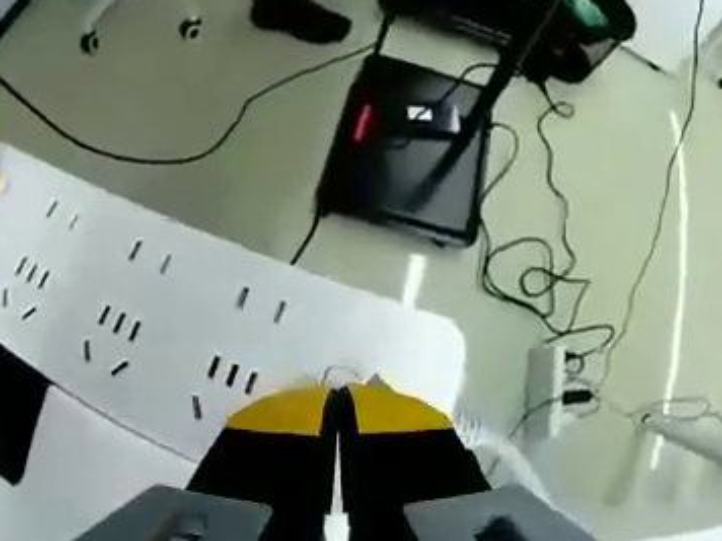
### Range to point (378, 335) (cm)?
13.8 centimetres

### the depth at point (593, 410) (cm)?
90.1 centimetres

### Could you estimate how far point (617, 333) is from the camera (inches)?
38.0 inches

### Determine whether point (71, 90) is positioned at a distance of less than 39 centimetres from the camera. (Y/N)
N

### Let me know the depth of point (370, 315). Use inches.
5.5 inches

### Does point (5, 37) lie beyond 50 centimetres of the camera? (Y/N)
Y

